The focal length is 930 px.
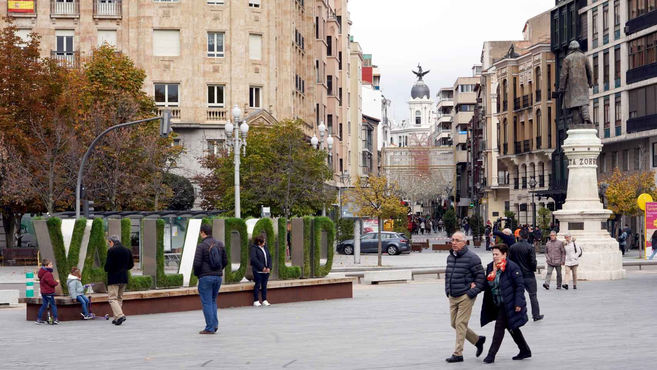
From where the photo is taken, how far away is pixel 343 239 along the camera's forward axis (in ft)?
172

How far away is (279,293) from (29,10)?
3920cm

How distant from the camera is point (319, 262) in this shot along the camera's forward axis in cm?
2428

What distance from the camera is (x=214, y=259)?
52.1ft

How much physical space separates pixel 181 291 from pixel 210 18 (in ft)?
123

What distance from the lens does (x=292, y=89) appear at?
61.9 metres

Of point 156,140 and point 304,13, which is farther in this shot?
point 304,13

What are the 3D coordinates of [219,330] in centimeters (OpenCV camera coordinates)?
(-193, 258, 1652)

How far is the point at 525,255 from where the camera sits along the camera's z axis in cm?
1834

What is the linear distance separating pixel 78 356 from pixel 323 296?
11.1 m

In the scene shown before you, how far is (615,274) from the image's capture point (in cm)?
2897

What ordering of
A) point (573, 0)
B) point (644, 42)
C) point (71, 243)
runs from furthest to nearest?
1. point (573, 0)
2. point (644, 42)
3. point (71, 243)

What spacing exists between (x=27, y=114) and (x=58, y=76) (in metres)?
2.52

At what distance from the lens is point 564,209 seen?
1131 inches

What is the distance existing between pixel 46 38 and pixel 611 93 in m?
35.7

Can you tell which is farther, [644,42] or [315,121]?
[315,121]

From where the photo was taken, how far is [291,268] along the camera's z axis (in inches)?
930

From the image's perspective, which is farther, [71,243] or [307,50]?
[307,50]

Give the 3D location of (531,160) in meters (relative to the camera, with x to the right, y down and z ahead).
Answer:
(16.91, -2.07, 77.56)

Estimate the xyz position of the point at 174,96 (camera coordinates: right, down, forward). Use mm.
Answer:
(-9233, -5327, 55906)

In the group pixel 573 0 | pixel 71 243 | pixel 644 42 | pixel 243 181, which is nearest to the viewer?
pixel 71 243

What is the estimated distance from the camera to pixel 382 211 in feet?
143

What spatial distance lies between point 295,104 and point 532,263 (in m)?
46.2
